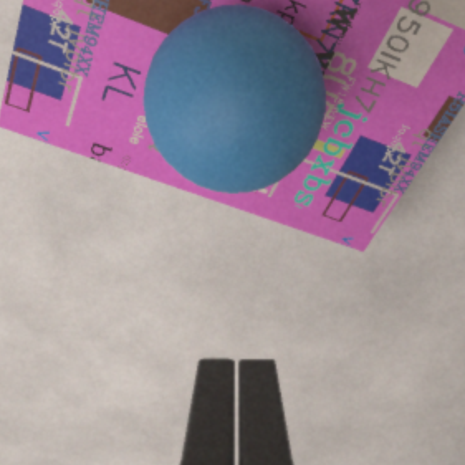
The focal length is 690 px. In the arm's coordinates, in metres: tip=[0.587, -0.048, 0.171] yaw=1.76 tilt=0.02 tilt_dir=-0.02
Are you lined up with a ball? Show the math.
Ball: at (234, 98)
Going straight down, the gripper lands at: (238, 140)
Offset right in the image ≈ -0.001 m
Offset up in the image ≈ 0.014 m
Image right, in the arm's axes = (cos(yaw), sin(yaw)) = (cos(1.76), sin(1.76)) = (-0.188, 0.982)
Image up, in the arm's axes = (-sin(yaw), cos(yaw)) = (-0.982, -0.188)
Move = offset right × image right + offset up × image up = -0.001 × (-0.188, 0.982) + 0.014 × (-0.982, -0.188) = (-0.014, -0.004) m
Target = tip + move = (0.587, -0.048) + (-0.014, -0.004) = (0.573, -0.052) m
Distance to move = √((-0.014)² + (-0.004)²) = 0.015 m
Lined up (within 0.02 m)? 0.015 < 0.02, so yes
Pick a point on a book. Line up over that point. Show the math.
Book: at (354, 20)
Going straight down, the gripper lands at: (238, 140)
Offset right in the image ≈ 0.045 m
Offset up in the image ≈ 0.015 m
Image right, in the arm's axes = (cos(yaw), sin(yaw)) = (cos(1.76), sin(1.76)) = (-0.188, 0.982)
Image up, in the arm's axes = (-sin(yaw), cos(yaw)) = (-0.982, -0.188)
Move = offset right × image right + offset up × image up = 0.045 × (-0.188, 0.982) + 0.015 × (-0.982, -0.188) = (-0.023, 0.041) m
Target = tip + move = (0.587, -0.048) + (-0.023, 0.041) = (0.564, -0.007) m
Distance to move = √((-0.023)² + 0.041²) = 0.047 m
Lined up to begin with (within 0.02 m)? 0.047 ≥ 0.02, so no
